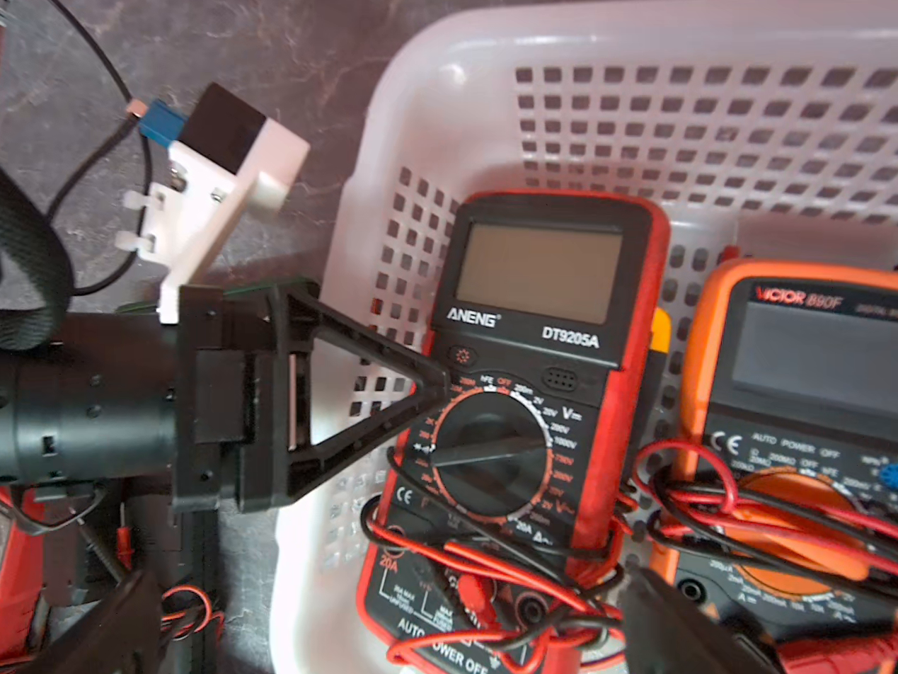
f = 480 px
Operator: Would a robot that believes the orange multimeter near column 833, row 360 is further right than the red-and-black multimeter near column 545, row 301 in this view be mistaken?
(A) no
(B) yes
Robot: A
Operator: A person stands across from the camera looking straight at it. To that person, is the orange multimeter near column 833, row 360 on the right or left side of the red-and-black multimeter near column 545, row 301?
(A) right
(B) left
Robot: B
